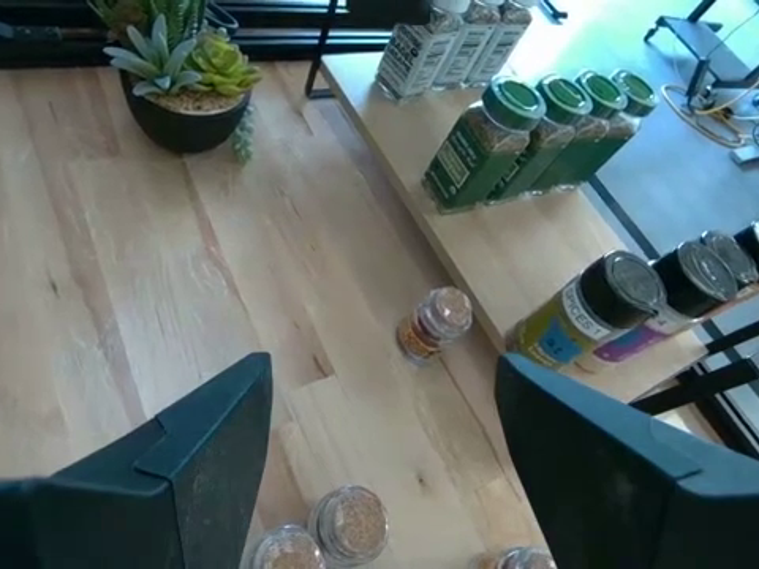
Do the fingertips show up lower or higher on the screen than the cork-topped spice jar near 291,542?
higher
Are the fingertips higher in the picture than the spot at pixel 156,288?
no
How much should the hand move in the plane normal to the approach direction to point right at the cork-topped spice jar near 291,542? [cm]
3.3 cm to the left / 15.0 cm down
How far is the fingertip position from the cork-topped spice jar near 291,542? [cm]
about 18.0 cm
